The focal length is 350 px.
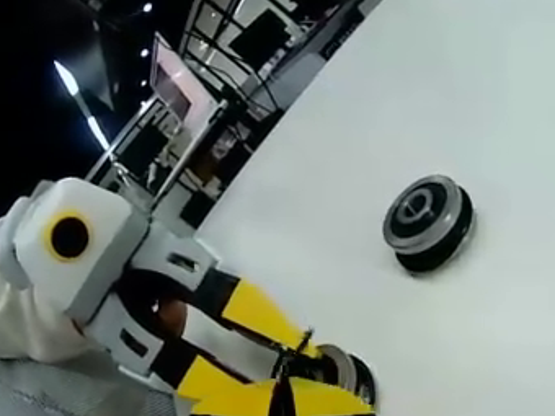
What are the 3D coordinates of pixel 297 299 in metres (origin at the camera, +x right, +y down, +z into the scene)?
(0.013, 0.058, 0.214)

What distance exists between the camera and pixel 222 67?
5.033 metres

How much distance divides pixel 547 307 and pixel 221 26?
216.50 inches

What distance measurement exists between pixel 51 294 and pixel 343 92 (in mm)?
429

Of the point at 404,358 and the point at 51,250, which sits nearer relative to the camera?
the point at 404,358

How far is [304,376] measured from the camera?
0.129 metres

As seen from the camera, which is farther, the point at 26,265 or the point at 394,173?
the point at 394,173

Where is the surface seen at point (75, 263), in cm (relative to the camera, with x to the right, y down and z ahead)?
(-10.8, 2.9, 16.1)

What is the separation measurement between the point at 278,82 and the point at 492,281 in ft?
8.058

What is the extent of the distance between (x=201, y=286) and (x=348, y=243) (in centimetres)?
9.5

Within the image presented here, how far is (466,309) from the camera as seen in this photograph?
112 millimetres

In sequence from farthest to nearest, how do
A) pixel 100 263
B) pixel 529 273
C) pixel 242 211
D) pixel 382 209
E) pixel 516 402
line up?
1. pixel 242 211
2. pixel 382 209
3. pixel 100 263
4. pixel 529 273
5. pixel 516 402

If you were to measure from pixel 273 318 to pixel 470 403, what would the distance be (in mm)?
86

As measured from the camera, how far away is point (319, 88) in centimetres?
62.0

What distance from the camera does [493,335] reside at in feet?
0.311

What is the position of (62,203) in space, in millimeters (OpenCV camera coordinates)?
(-112, -3, 156)

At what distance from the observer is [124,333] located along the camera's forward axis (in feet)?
0.547

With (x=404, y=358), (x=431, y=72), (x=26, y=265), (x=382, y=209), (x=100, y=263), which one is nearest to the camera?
(x=404, y=358)

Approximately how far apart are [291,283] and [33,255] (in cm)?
16.6

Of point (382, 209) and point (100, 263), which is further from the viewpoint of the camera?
point (382, 209)

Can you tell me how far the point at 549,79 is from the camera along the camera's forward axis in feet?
0.455

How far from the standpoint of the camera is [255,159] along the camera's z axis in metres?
0.655

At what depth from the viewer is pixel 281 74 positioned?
90.49 inches
